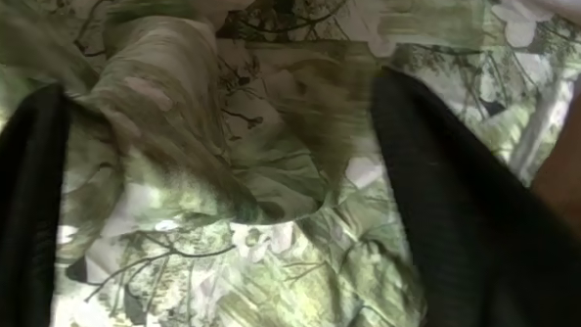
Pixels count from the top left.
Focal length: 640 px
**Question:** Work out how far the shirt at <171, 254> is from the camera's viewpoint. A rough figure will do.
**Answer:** The distance between the lens and the shirt at <171, 254> is 16 in.

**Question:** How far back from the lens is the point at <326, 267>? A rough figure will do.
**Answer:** Along the camera's viewing axis, the point at <326, 267> is 16 in out.

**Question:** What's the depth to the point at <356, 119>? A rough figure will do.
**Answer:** The camera sees the point at <356, 119> at a depth of 17 in.

